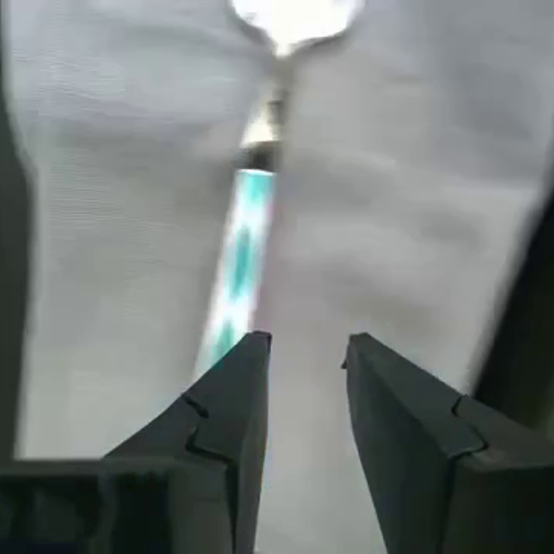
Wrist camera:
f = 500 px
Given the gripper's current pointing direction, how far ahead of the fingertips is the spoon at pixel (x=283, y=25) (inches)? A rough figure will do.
1 inch
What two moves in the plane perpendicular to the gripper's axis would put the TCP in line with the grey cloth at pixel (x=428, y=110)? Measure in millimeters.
Right: 26 millimeters; up: 51 millimeters
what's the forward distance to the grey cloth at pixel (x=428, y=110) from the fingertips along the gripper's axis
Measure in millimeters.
27 millimeters
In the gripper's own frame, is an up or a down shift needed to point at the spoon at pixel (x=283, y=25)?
Up
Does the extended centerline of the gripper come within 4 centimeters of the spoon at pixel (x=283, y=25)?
Nope
